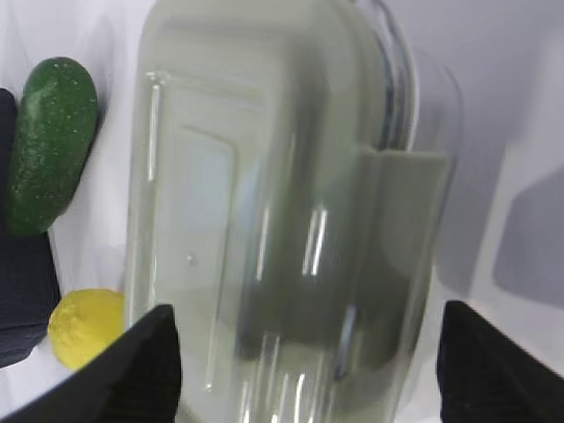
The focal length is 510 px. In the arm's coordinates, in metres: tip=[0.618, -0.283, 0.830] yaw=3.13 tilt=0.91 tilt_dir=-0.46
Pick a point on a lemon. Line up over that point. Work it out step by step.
Lemon: pixel (86, 319)
Spot straight below the gripper: (305, 337)
Error right in the image ≈ -0.198 m
Error up in the image ≈ -0.035 m (as if seen from straight overhead; perspective puts the point's pixel above the landing spot)
Image right, in the arm's axes = (cos(yaw), sin(yaw)) = (cos(3.13), sin(3.13)) = (-1.000, 0.012)
Image up, in the arm's axes = (-sin(yaw), cos(yaw)) = (-0.012, -1.000)
Move = error right × image right + error up × image up = -0.198 × (-1.000, 0.012) + (-0.035) × (-0.012, -1.000) = (0.198, 0.033) m
Target = tip + move = (0.618, -0.283) + (0.198, 0.033) = (0.816, -0.250) m
Distance to move = √(0.198² + 0.033²) = 0.201 m
Lined up before the move (within 0.02 m)? 0.201 ≥ 0.02, so no
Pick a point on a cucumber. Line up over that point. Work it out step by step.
Cucumber: pixel (56, 120)
Spot straight below the gripper: (305, 337)
Error right in the image ≈ -0.236 m
Error up in the image ≈ 0.076 m
Image right, in the arm's axes = (cos(yaw), sin(yaw)) = (cos(3.13), sin(3.13)) = (-1.000, 0.012)
Image up, in the arm's axes = (-sin(yaw), cos(yaw)) = (-0.012, -1.000)
Move = error right × image right + error up × image up = -0.236 × (-1.000, 0.012) + 0.076 × (-0.012, -1.000) = (0.235, -0.079) m
Target = tip + move = (0.618, -0.283) + (0.235, -0.079) = (0.853, -0.362) m
Distance to move = √(0.235² + (-0.079)²) = 0.248 m
Lined up before the move (within 0.02 m)? 0.248 ≥ 0.02, so no
